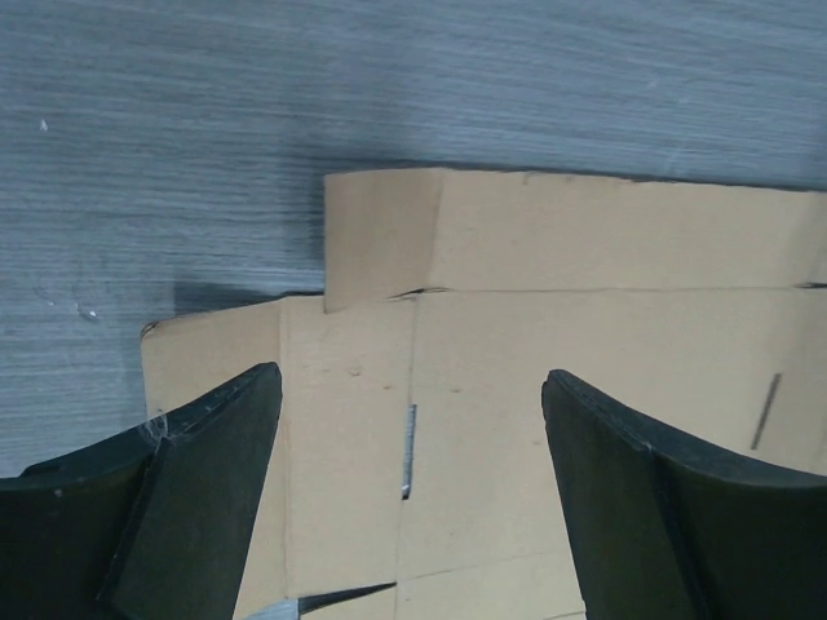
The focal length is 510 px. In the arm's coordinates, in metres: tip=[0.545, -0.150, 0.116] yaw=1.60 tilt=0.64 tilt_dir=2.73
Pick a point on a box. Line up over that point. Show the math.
Box: pixel (474, 283)
Spot straight below the gripper: (348, 290)
Error right in the image ≈ 0.062 m
Error up in the image ≈ -0.001 m
Image right, in the arm's axes = (cos(yaw), sin(yaw)) = (cos(1.60), sin(1.60)) = (-0.029, 1.000)
Image up, in the arm's axes = (-sin(yaw), cos(yaw)) = (-1.000, -0.029)
Move = error right × image right + error up × image up = 0.062 × (-0.029, 1.000) + (-0.001) × (-1.000, -0.029) = (-0.001, 0.062) m
Target = tip + move = (0.545, -0.150) + (-0.001, 0.062) = (0.544, -0.088) m
Length of the move = √((-0.001)² + 0.062²) = 0.062 m
Lined up before the move (within 0.02 m)? 0.062 ≥ 0.02, so no
